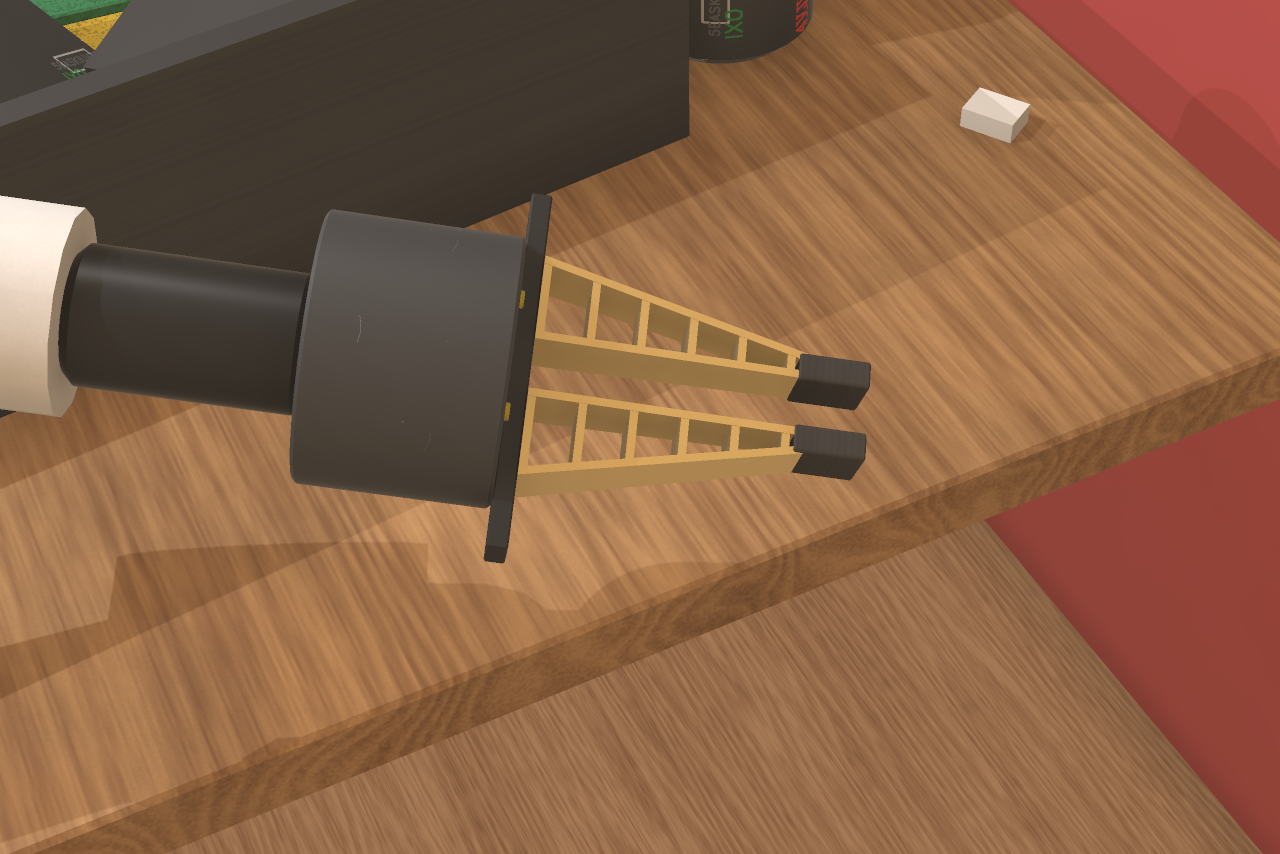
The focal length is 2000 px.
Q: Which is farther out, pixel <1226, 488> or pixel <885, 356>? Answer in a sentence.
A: From the camera's viewpoint, the farther of pixel <1226, 488> and pixel <885, 356> is pixel <1226, 488>.
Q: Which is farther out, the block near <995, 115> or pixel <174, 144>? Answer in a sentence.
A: From the camera's viewpoint, the farther of the block near <995, 115> and pixel <174, 144> is the block near <995, 115>.
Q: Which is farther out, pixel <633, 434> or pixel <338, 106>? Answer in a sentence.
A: From the camera's viewpoint, the farther of pixel <633, 434> and pixel <338, 106> is pixel <338, 106>.
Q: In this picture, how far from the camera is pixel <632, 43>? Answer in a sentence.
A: Pixel <632, 43> appears at a camera distance of 79.7cm.
